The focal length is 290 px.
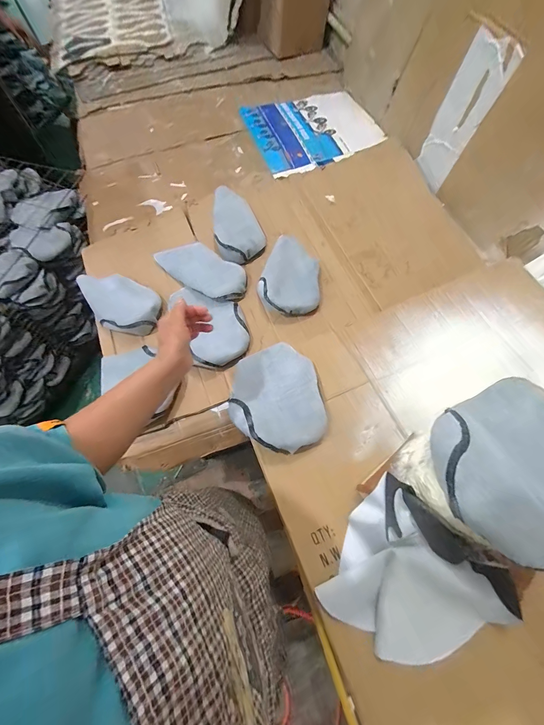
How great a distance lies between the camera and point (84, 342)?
1400mm

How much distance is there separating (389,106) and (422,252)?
1.998 feet

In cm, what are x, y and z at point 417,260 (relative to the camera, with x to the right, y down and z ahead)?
(49.8, -34.9, 99.4)

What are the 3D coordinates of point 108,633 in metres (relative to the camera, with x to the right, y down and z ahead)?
(-0.097, 0.161, 0.172)

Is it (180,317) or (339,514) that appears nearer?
(180,317)

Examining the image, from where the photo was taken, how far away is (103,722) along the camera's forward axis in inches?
5.83

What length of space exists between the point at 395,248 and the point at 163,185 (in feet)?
2.879

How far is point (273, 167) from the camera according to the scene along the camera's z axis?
1.072m

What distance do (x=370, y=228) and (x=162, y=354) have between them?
846mm

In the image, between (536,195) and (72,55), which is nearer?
(536,195)

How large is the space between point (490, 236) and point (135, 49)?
1797mm

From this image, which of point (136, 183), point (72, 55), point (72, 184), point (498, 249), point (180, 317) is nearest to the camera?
point (180, 317)

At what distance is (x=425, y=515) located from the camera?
1.460 ft

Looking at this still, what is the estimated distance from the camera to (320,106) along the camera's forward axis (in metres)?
1.209

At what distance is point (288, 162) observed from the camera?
1.074 m

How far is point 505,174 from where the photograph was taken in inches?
34.84

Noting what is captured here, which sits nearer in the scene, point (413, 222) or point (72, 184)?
point (413, 222)

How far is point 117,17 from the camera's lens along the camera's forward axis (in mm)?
1439

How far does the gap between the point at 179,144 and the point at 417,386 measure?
1.263 m

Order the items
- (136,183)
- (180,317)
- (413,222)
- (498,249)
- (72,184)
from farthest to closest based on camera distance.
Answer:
(72,184), (136,183), (413,222), (498,249), (180,317)

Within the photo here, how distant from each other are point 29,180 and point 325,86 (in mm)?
1368

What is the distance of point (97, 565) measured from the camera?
192 mm

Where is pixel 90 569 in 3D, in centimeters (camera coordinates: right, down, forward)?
(-11.6, 13.3, 18.6)
